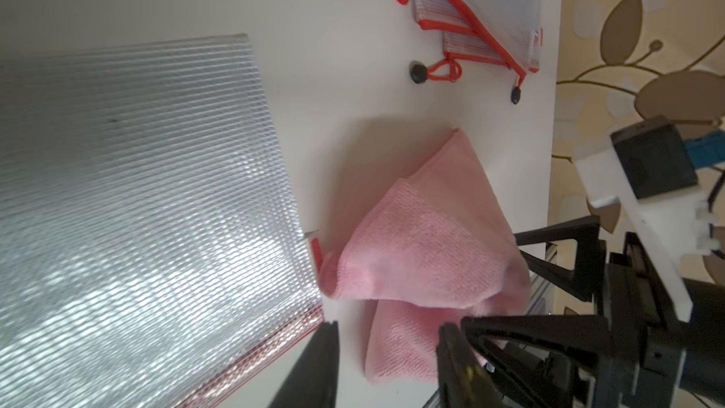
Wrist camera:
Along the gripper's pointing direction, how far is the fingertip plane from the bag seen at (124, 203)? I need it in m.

about 0.047 m

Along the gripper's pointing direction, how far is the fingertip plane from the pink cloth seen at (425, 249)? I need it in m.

about 0.088 m

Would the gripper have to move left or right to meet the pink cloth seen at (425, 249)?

right

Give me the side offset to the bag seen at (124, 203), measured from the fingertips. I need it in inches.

left: 4.5 in

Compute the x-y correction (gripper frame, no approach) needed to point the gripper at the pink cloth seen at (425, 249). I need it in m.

right: 0.023 m and down: 0.043 m

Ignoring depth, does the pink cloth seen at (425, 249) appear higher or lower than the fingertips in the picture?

higher

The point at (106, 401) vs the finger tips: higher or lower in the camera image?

lower

